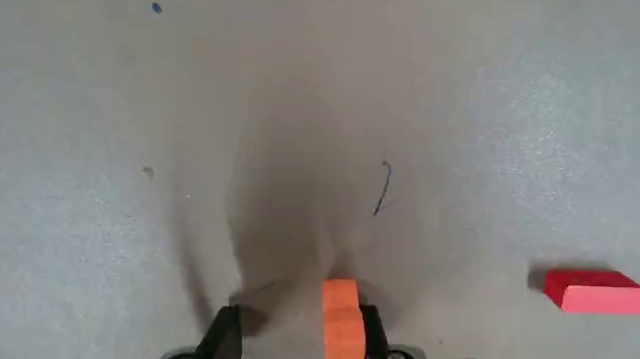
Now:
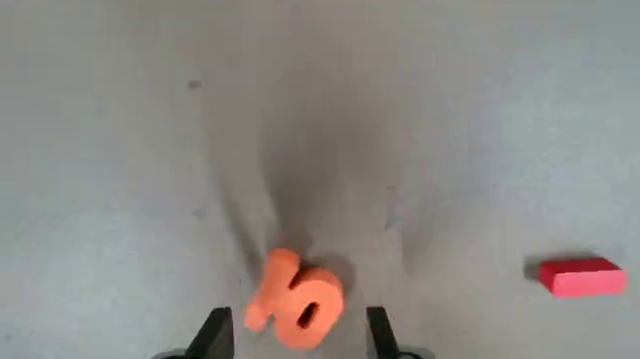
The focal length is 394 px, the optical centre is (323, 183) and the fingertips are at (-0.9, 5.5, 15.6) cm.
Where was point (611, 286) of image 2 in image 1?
[626, 304]
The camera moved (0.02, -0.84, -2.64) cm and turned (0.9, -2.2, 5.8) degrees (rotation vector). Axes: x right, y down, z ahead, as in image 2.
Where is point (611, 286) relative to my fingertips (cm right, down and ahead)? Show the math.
Same point in image 1: (626, 304)
Lens distortion: small
Corrected for the turn = (626, 304) rotated by (-0.9, 2.2, -5.8) degrees = (664, 282)
Shift in x = 664 - 611 = 53 px
Pixels from centre = 664 - 323 = 341 px
Depth = (focal length * move right - pixels from centre * move ahead) / shift = (394 * 0.02 - 341 * (-2.64)) / 53 = (7.88 - (-900.24)) / 53 = 908.12 / 53 = 17.1 cm
Right of the camera: about 12.7 cm
Down from the camera: about 4.5 cm
From the fingertips = (right, down, depth) - fingertips = (12.7, 4.5, 17.1) - (-0.9, 5.5, 15.6) = (13.6, -1.0, 1.5) cm
Between the fingers? no
